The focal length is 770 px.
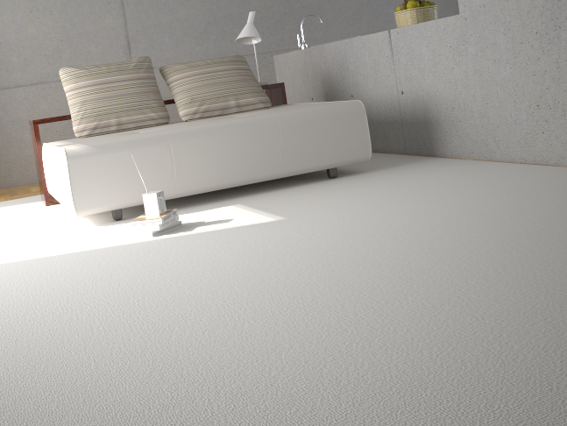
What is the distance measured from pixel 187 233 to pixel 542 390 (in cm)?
266

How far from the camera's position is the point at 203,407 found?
6.38 feet

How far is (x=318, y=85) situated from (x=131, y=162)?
312cm

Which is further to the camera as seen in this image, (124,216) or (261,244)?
(124,216)

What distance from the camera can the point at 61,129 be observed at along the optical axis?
28.0 feet

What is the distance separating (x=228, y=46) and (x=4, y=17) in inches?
103

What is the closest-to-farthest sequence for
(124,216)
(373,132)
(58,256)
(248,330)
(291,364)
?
(291,364), (248,330), (58,256), (124,216), (373,132)

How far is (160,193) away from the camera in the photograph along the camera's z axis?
14.3ft

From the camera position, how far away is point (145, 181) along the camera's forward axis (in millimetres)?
4948

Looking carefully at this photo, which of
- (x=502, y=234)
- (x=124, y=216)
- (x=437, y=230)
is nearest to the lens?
(x=502, y=234)

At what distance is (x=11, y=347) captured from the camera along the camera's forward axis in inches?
103

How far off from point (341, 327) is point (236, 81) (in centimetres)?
432

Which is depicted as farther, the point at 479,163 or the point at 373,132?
the point at 373,132

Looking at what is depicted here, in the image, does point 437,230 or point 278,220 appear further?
point 278,220

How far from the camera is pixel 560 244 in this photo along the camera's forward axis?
301 cm

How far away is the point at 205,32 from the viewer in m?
9.06

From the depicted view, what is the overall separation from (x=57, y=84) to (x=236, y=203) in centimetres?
433

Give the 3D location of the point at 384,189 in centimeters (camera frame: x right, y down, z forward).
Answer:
(61, -14, 478)

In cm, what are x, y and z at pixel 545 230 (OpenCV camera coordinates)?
(105, 7, 324)

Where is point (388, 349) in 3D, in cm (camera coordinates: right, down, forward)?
(28, 36, 217)

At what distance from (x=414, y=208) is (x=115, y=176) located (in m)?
1.92

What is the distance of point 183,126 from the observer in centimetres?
546

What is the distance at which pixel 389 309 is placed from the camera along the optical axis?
250 cm
